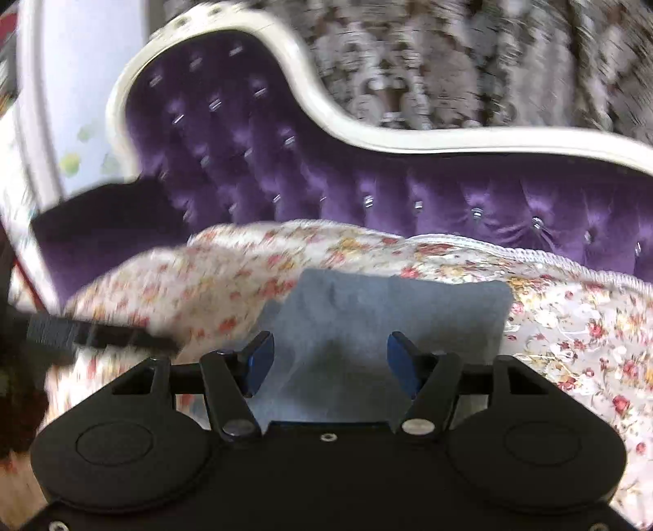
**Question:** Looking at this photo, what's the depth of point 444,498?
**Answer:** 3.7 centimetres

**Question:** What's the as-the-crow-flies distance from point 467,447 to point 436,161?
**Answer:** 45.4 centimetres

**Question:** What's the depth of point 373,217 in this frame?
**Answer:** 51.5 centimetres

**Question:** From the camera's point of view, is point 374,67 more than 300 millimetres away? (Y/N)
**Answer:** Y

